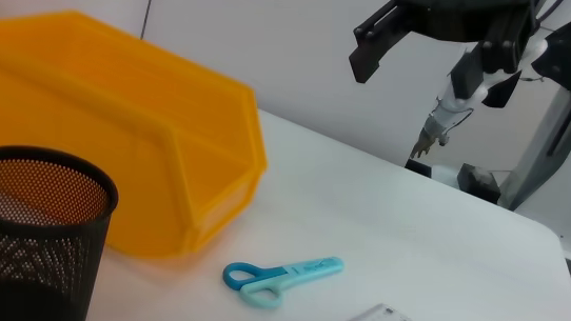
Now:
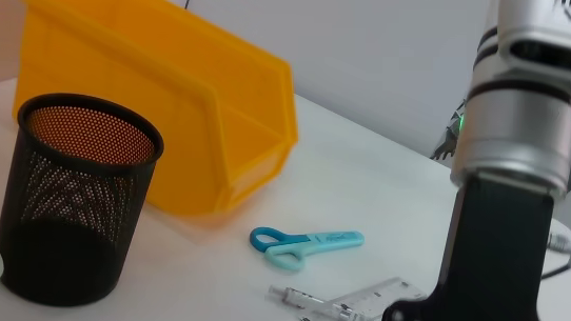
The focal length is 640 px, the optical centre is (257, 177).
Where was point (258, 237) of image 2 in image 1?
[232, 274]
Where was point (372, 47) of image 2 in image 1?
[336, 59]
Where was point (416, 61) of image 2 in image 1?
[382, 70]
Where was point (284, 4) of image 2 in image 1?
[244, 20]
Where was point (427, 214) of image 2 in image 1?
[405, 229]
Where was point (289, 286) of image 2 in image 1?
out of view
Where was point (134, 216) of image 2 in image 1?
[92, 274]
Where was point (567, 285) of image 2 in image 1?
[553, 292]
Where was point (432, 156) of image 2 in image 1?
[408, 160]
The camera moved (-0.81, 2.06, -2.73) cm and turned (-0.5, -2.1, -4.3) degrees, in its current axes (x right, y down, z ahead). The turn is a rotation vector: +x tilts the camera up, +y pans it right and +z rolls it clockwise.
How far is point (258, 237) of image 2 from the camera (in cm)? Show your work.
In image 1: (232, 274)
Lens distortion: small
Without the rotation = (232, 274) rotated by (0.5, 2.1, 4.3) degrees = (248, 267)
Parallax in y = 267 - 237 = 30 px
Pixels from centre = 267 - 177 = 90 px
Depth = (focal length * move down - pixels from centre * move ahead) / parallax = (640 * 2.06 - 90 * (-2.73)) / 30 = (1318.4 - (-245.7)) / 30 = 1564.1 / 30 = 52.1 cm
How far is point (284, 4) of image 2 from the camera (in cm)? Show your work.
In image 1: (244, 20)
Lens distortion: small
Without the rotation = (244, 20) rotated by (0.5, 2.1, 4.3) degrees = (279, 14)
Parallax in y = 14 - 4 = 10 px
Pixels from centre = 14 - 177 = -163 px
Depth = (focal length * move down - pixels from centre * move ahead) / parallax = (640 * 2.06 - (-163) * (-2.73)) / 10 = (1318.4 - 444.99) / 10 = 873.41 / 10 = 87.3 cm
